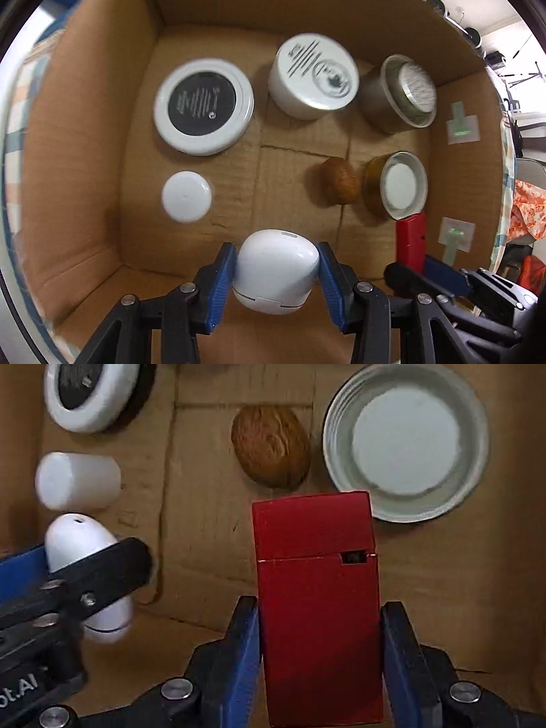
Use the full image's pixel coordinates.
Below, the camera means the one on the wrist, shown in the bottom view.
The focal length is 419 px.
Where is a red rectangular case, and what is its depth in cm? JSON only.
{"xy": [320, 607], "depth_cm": 11.4}
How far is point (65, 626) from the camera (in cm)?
8.7
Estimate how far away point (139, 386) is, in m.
0.204
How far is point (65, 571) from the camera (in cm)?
11.4
